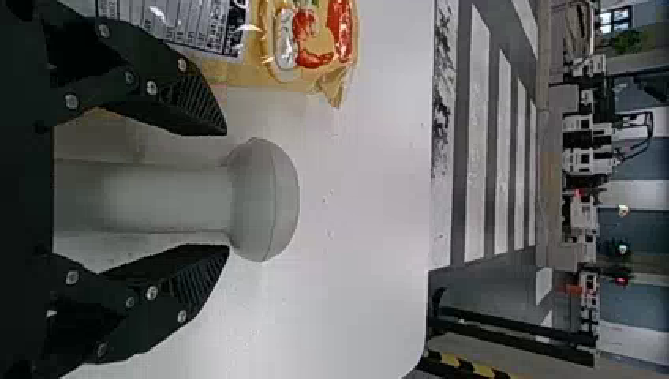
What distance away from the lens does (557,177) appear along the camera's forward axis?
6.46m

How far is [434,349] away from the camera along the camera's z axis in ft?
6.86

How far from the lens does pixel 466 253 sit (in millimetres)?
2855

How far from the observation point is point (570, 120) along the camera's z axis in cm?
766.6

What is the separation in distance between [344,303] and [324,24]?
247 millimetres

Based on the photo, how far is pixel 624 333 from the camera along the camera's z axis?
457.67 inches

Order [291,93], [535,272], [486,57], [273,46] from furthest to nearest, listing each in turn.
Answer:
[535,272]
[486,57]
[291,93]
[273,46]

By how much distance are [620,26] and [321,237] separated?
16397 mm

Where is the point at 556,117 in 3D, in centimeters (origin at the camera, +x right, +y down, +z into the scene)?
(405.2, -132.0, 637.6)

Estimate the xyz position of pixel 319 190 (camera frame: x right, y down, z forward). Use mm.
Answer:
(-18, 2, 304)

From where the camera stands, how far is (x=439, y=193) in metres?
2.41

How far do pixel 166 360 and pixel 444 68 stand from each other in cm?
261.8

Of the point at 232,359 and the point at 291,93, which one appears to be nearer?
the point at 232,359

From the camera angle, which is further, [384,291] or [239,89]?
[384,291]

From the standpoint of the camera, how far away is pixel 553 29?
20.153ft

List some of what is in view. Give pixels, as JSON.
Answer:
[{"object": "scanner", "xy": [169, 198]}]

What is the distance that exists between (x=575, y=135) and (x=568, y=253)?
11.707 feet

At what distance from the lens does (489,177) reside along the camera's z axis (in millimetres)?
3417
